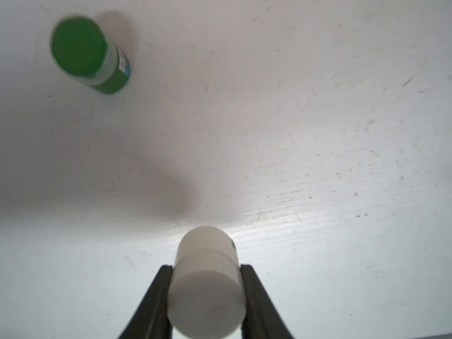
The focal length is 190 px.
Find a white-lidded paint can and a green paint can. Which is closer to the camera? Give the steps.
White-lidded paint can: pixel (206, 293), depth ≈ 7.1 cm
Green paint can: pixel (87, 55), depth ≈ 10.5 cm
Depths: 7.1 < 10.5
Closer: white-lidded paint can
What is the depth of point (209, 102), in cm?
14.2
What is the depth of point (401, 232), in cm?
15.5
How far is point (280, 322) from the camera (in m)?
0.06
